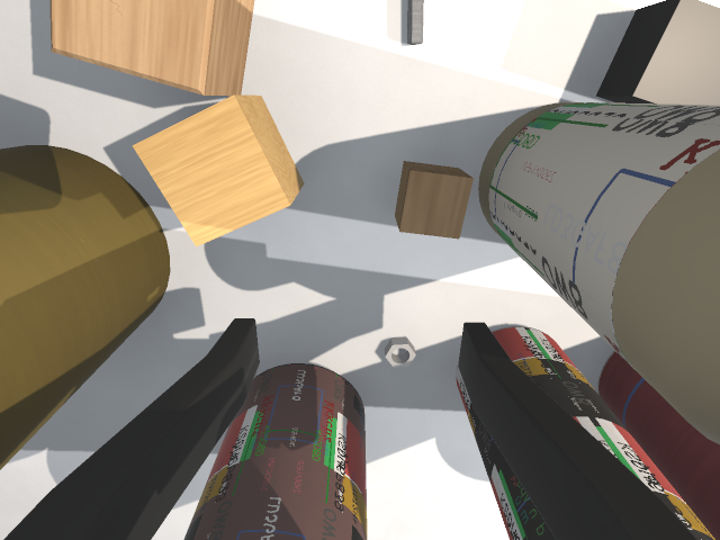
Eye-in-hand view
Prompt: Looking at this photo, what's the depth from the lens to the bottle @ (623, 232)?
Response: 7.7 cm from the camera.

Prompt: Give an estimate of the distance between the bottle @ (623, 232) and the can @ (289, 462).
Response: Roughly 12.7 cm.

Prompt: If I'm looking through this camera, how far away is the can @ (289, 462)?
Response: 14.4 cm or so.

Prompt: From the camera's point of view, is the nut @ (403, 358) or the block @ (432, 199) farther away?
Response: I think the nut.

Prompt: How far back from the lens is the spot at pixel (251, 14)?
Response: Around 14.0 cm.

